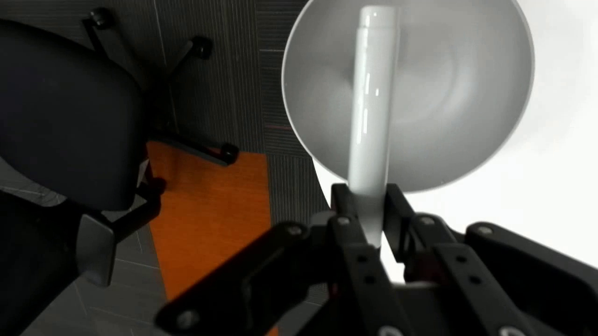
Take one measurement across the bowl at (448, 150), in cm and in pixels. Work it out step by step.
True size ≈ 16.9 cm
Edge pixels: (283, 96), (528, 96)
Size in the image = 528 - 283 = 245 px
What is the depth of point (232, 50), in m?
1.087
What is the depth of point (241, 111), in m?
1.162
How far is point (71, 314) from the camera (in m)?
2.063
